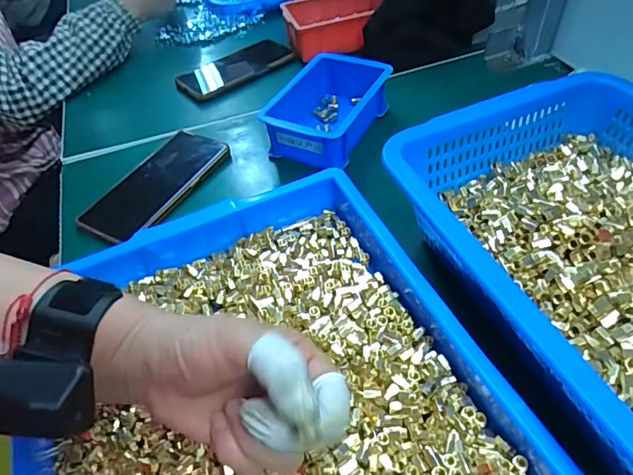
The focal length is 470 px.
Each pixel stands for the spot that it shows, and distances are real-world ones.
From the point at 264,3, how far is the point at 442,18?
30.6 centimetres

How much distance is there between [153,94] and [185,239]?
358 mm

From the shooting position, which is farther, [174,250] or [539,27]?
[539,27]

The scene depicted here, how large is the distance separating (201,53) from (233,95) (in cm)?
13.0

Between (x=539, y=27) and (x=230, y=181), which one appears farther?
(x=539, y=27)

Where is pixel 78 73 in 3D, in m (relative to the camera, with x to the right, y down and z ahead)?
(-0.332, -0.228, 0.660)

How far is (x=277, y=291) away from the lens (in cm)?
37.5

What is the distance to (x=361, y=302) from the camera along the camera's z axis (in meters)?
0.363

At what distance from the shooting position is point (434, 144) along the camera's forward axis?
383 millimetres

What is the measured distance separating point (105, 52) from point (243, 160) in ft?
1.060

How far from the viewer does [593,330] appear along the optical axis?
28.3 cm

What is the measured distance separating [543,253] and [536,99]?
0.152 meters

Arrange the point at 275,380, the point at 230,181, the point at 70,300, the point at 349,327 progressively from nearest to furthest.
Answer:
the point at 275,380 < the point at 70,300 < the point at 349,327 < the point at 230,181

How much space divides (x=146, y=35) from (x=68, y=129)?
19.7cm

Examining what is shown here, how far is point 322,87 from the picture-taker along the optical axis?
21.76 inches

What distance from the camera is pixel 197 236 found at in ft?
1.332

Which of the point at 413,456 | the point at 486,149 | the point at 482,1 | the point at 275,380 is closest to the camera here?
the point at 275,380

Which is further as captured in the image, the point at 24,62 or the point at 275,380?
the point at 24,62

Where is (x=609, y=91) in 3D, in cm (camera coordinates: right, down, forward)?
(24.6, -12.3, 39.7)

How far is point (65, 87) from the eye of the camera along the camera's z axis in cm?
65.3

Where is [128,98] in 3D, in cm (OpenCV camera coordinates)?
(-27.1, -19.9, 68.0)

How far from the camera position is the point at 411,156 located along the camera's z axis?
38.0 cm

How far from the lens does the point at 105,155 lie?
55.6 cm
